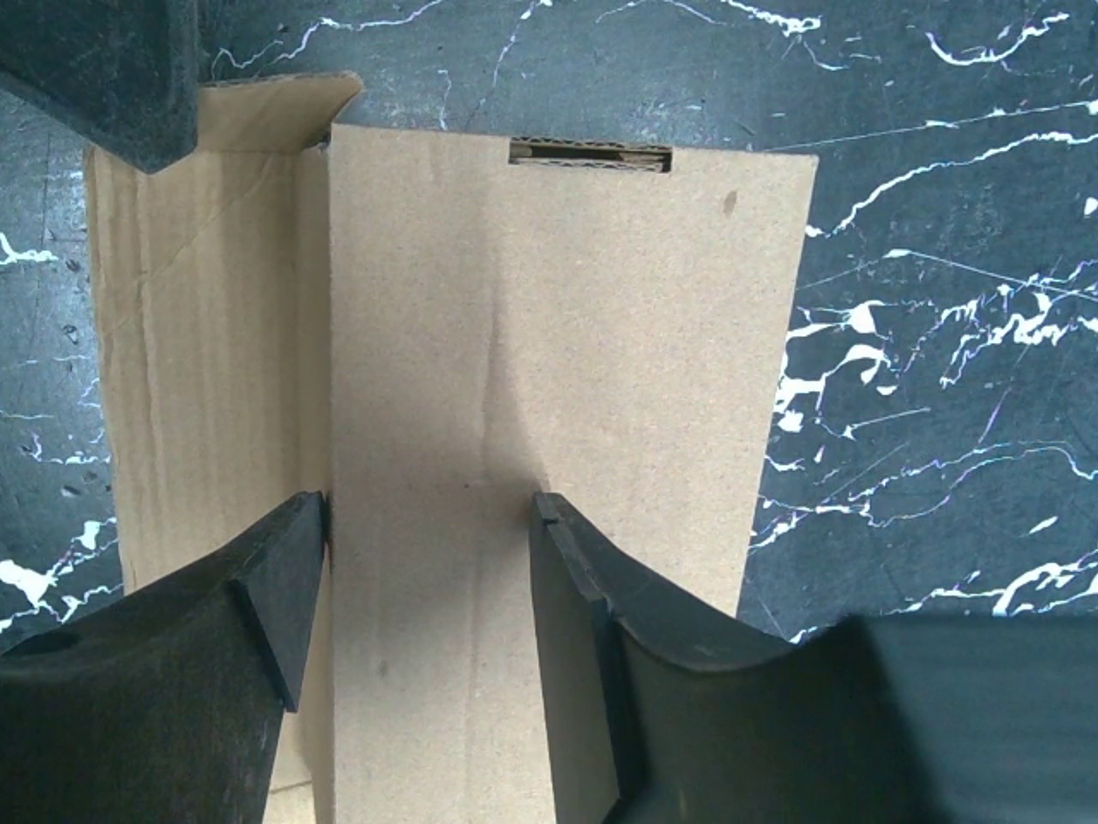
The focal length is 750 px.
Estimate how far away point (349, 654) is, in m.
0.15
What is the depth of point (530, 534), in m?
0.14
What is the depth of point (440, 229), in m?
0.13
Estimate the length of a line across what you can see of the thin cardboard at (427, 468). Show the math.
True size ≈ 14.7 cm
Opposite edges: (106, 411), (746, 526)
Apparent size = √((746 − 106)² + (526 − 411)²) = 650 px
